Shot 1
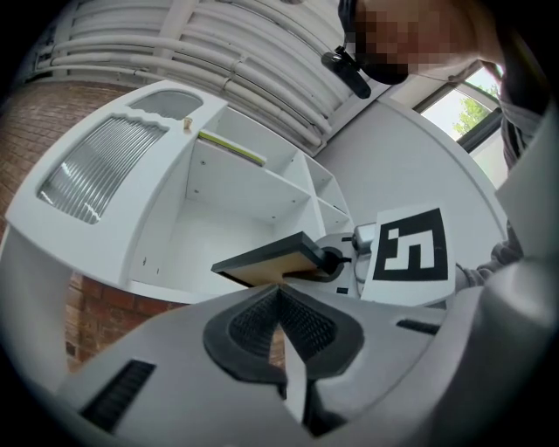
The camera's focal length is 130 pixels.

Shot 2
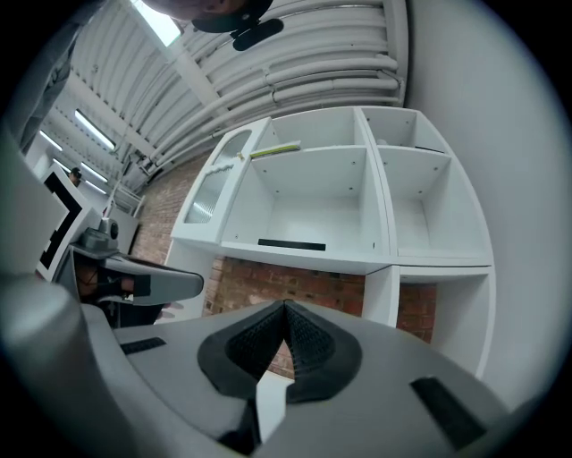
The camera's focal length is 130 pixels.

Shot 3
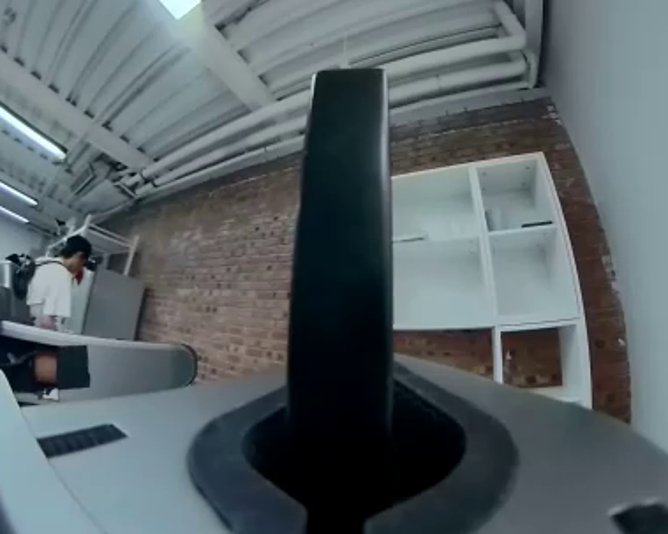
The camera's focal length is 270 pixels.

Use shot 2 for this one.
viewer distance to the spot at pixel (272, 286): 570 millimeters
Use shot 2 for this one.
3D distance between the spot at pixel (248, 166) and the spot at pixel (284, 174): 135 millimeters
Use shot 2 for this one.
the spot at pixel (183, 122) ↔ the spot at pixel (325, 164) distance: 2315 millimeters
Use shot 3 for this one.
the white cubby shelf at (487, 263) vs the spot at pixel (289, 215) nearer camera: The white cubby shelf at (487, 263)
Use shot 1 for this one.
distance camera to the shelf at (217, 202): 446 millimeters
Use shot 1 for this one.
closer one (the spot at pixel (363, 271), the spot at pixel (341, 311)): The spot at pixel (341, 311)
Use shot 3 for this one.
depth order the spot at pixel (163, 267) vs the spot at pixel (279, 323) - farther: The spot at pixel (163, 267)
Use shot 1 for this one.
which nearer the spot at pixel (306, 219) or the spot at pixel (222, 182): The spot at pixel (222, 182)
